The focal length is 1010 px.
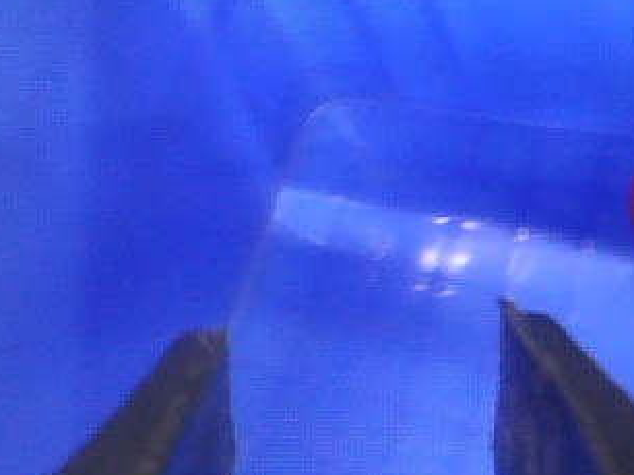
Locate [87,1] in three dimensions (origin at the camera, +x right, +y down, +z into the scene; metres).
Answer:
(-0.061, -0.062, 0.266)

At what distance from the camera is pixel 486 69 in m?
0.321

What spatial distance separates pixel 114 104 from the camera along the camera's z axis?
0.928 ft

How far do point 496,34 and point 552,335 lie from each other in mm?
207

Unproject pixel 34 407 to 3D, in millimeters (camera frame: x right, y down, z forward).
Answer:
(-74, 44, 278)

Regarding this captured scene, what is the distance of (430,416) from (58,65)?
15.7 cm

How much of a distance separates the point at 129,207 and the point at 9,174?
4.9 cm

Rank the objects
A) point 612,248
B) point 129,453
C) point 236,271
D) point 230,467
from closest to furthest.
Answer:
1. point 129,453
2. point 230,467
3. point 612,248
4. point 236,271

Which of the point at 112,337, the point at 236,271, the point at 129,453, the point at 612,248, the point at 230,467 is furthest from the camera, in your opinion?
the point at 236,271

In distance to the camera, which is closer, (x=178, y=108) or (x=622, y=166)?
(x=178, y=108)

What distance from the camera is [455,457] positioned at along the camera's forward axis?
32.1cm

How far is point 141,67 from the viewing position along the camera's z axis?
11.42 inches

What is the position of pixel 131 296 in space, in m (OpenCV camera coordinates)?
(-0.055, 0.017, 0.306)

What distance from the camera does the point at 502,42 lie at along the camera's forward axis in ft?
0.996

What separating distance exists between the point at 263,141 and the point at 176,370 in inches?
10.24

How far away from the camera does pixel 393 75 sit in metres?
0.346

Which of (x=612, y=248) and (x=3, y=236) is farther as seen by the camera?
(x=612, y=248)

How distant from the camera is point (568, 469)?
89mm

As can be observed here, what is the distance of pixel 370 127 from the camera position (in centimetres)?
36.8

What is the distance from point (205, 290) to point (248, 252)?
1.07 inches

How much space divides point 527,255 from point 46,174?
0.511 ft

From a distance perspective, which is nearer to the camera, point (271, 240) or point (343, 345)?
point (343, 345)

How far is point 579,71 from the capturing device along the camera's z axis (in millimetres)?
305
